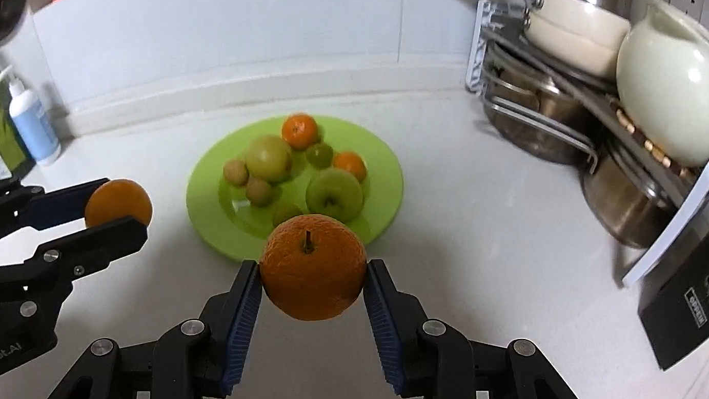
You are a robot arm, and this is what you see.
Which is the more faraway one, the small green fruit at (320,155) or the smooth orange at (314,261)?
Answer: My answer is the small green fruit.
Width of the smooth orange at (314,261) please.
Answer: roughly 3.8cm
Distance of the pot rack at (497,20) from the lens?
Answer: About 37.7cm.
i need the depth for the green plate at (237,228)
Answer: Around 28.5cm.
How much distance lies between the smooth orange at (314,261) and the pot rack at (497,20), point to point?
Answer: approx 47.9cm
